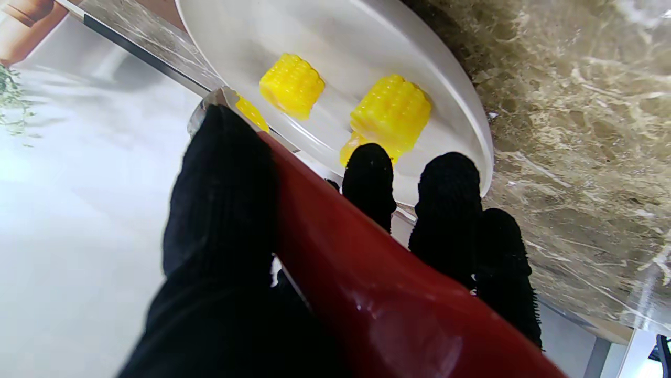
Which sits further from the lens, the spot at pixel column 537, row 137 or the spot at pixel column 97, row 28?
The spot at pixel column 97, row 28
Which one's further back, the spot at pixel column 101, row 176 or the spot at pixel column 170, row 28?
The spot at pixel column 101, row 176
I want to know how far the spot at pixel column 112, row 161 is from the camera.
52.1 centimeters
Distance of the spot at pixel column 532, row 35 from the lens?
12.2 centimeters
